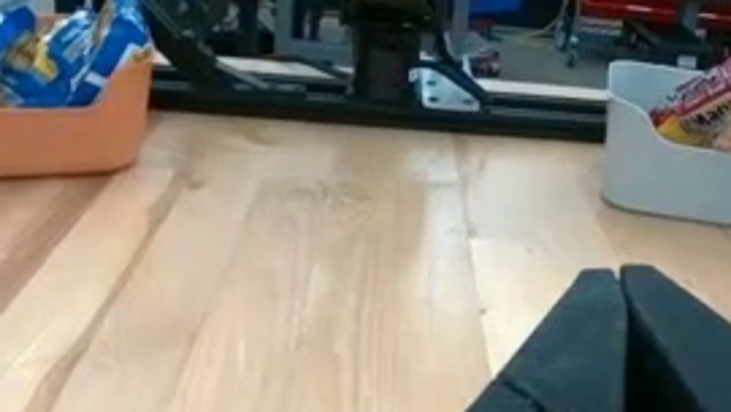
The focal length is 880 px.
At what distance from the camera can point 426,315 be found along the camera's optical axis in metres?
0.472

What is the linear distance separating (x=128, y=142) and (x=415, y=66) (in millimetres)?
260

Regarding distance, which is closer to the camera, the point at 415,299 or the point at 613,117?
the point at 415,299

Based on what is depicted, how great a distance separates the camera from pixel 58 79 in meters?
0.590

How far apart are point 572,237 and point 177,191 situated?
26.3 centimetres

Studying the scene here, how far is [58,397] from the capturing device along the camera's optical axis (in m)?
0.403

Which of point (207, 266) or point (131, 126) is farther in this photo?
point (131, 126)

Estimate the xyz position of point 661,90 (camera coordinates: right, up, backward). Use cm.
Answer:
(25.1, 9.7, -70.6)

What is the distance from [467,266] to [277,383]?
6.15 inches

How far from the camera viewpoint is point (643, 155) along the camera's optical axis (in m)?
0.595

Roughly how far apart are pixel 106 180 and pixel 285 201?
0.392ft

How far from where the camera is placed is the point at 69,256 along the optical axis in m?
0.516

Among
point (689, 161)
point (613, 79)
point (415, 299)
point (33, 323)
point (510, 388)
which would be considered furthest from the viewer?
point (613, 79)

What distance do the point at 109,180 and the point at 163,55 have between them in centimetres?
18.8

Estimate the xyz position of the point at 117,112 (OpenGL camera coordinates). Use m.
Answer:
(-0.156, 0.062, -0.598)

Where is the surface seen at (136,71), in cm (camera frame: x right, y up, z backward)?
(-14.4, 8.8, -59.4)

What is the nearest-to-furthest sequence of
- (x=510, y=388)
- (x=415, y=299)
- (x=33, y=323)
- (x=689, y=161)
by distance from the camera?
(x=510, y=388), (x=33, y=323), (x=415, y=299), (x=689, y=161)

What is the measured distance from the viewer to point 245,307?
1.558 ft

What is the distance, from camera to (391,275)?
512 millimetres

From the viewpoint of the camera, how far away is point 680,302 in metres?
0.088

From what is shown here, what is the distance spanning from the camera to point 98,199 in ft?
1.937

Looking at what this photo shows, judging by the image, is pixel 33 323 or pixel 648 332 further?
pixel 33 323

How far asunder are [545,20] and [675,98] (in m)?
4.183
